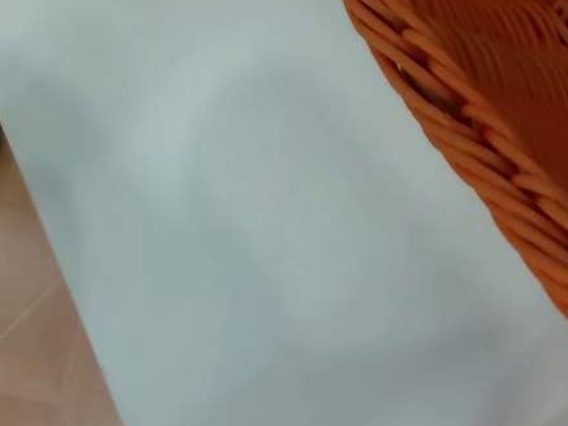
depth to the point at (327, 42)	305 millimeters
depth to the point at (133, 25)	366 millimeters
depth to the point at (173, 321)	316 millimeters
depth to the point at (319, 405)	272 millimeters
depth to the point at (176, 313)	316 millimeters
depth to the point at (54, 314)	1599 millimeters
